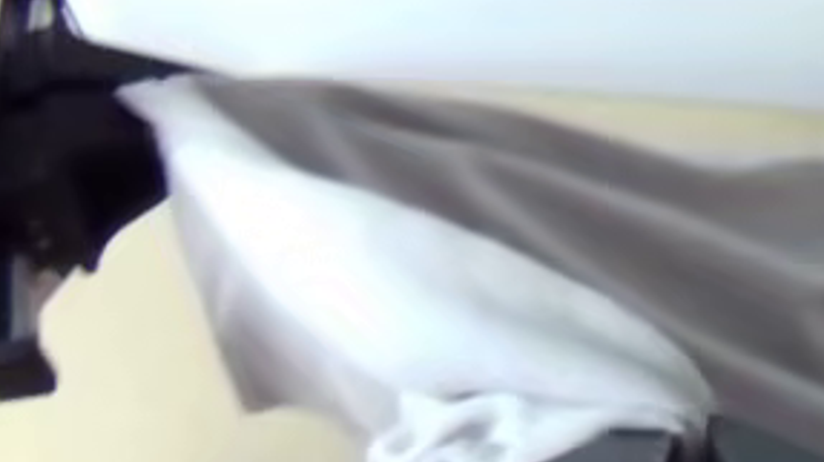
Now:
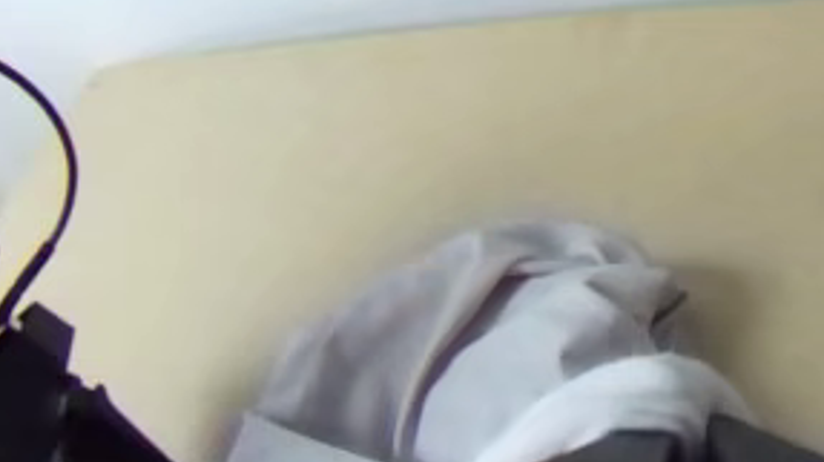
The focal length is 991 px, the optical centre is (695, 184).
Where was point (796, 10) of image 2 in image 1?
out of view
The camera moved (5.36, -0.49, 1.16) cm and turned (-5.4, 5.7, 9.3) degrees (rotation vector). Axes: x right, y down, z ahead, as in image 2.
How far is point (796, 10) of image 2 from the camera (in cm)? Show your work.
Match in image 1: out of view, so can't triangulate
Depth ~ 58.9 cm
